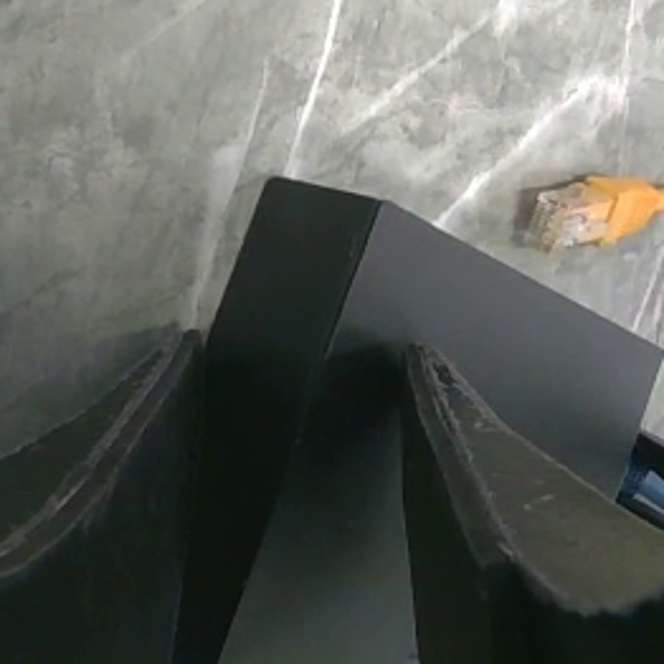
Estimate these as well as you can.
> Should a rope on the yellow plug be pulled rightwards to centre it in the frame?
No.
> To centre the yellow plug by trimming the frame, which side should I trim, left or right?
Left.
